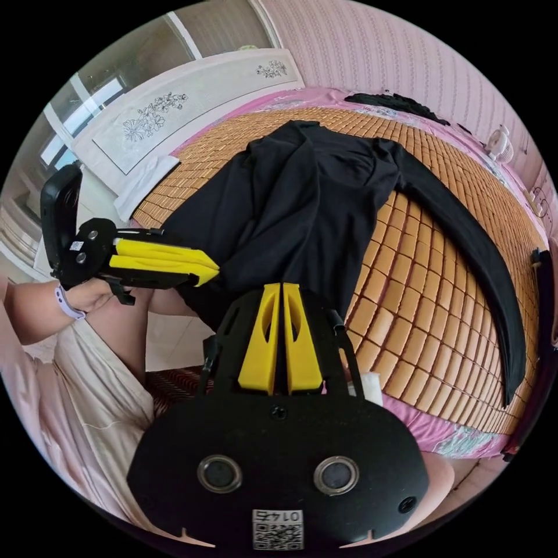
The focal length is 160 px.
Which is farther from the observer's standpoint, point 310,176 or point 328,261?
point 310,176

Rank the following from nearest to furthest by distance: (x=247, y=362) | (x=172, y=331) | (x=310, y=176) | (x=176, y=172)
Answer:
1. (x=247, y=362)
2. (x=310, y=176)
3. (x=176, y=172)
4. (x=172, y=331)

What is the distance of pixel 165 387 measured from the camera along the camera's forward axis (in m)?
0.278

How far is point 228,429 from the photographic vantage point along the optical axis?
39mm

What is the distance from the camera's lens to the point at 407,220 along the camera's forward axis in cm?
20.8

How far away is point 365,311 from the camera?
180mm

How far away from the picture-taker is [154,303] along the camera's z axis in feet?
1.320

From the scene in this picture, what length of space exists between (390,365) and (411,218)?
0.774ft

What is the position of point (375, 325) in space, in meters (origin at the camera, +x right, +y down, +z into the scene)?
(0.118, 0.049, 0.172)

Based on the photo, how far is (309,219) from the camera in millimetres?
222

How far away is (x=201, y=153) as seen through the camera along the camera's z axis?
519 millimetres

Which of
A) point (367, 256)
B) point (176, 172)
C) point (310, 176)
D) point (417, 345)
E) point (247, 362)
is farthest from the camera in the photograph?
point (176, 172)

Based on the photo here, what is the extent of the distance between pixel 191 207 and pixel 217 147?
0.423 m

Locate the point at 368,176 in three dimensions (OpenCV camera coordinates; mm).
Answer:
(165, -196, 230)

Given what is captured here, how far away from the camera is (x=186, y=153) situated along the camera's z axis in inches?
23.63

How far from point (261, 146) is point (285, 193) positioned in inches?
7.64

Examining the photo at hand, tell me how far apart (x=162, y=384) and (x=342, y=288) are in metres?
0.427

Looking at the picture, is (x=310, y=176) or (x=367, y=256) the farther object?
(x=310, y=176)

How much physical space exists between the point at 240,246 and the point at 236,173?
216 millimetres

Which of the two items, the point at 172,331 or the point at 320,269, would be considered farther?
the point at 172,331

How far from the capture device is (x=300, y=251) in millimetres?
217

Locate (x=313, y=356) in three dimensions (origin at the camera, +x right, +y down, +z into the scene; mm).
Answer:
(16, 32, 67)

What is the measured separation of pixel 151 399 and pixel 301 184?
475mm
